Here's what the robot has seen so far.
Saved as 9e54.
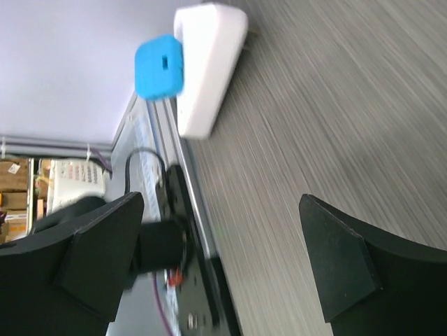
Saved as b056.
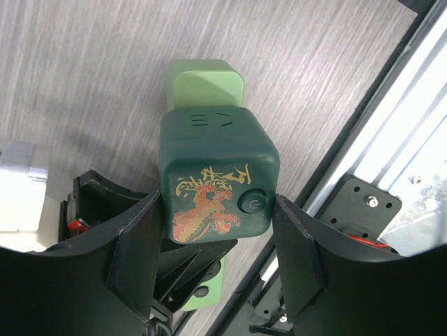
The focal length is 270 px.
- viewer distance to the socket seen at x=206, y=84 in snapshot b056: 162 millimeters.
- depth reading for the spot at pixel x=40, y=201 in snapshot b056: 151 millimeters.
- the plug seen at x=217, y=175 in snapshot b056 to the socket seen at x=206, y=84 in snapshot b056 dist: 68 millimeters.
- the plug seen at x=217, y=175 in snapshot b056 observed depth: 121 millimeters.
